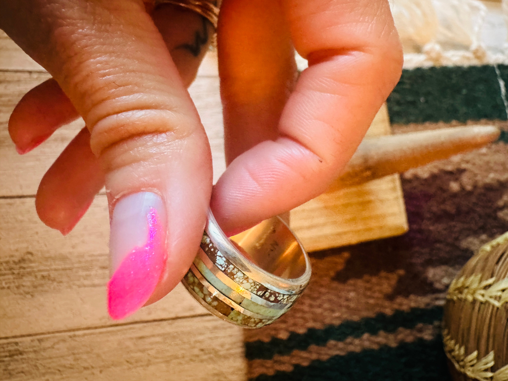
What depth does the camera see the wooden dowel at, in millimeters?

150

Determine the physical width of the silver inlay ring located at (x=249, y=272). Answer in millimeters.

24

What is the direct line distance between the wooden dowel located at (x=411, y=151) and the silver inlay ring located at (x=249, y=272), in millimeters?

89

